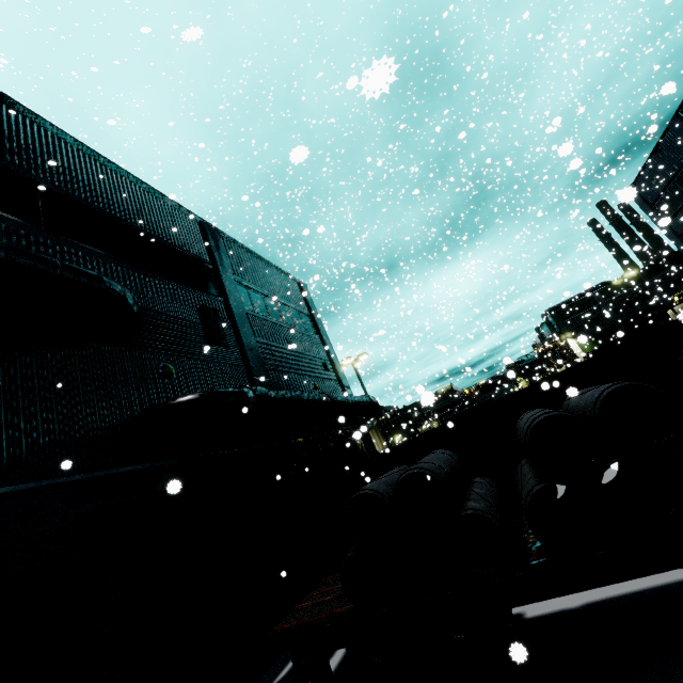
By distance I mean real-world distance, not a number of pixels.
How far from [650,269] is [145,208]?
8157cm

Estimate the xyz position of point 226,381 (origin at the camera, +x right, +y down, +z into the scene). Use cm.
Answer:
(-373, 130, 1110)

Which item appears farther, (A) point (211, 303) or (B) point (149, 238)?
(A) point (211, 303)

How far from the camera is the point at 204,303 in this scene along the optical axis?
12.2 m

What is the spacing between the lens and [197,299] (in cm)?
1197

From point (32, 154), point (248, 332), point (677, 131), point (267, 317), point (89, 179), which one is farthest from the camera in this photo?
point (677, 131)

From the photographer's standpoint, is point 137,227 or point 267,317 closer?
point 137,227

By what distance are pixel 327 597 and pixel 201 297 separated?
984 cm

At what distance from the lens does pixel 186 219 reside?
14.0 metres

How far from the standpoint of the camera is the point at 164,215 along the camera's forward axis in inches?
504

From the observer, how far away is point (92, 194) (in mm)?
10062

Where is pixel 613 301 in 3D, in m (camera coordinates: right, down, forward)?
(51.00, -7.51, 64.12)

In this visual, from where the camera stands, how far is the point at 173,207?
44.5 feet

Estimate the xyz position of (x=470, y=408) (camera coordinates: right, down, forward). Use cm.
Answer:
(656, 340, 1742)

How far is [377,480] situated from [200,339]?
301 inches

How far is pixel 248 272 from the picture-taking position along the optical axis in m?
16.5

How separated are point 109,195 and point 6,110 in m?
2.73

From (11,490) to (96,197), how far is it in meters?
8.53

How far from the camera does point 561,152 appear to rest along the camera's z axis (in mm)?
3852

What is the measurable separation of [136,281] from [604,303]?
256 ft

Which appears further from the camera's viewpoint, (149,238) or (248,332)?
(248,332)

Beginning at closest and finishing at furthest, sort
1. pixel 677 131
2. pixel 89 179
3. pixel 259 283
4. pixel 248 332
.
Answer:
1. pixel 89 179
2. pixel 248 332
3. pixel 259 283
4. pixel 677 131

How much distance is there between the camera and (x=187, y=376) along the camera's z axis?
383 inches
